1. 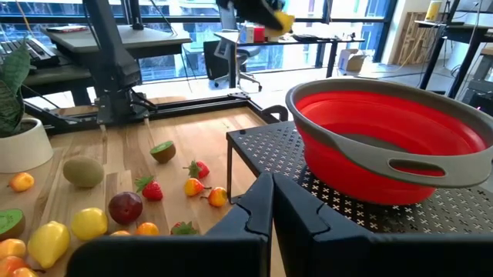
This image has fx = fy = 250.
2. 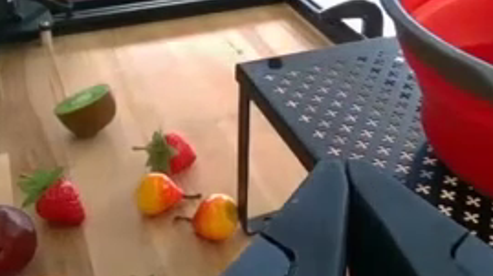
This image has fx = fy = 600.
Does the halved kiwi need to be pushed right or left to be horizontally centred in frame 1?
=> Right
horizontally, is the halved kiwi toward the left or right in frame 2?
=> Left
